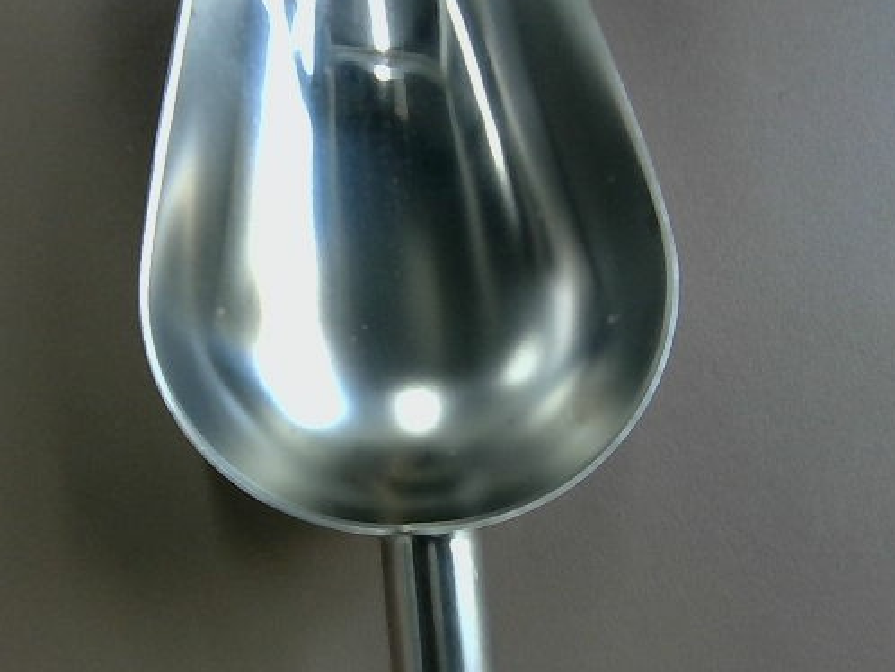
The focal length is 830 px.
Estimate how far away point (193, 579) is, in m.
0.19
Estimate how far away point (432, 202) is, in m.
0.17
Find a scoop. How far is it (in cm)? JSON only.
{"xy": [412, 265], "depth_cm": 16.7}
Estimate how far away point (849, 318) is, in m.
0.19
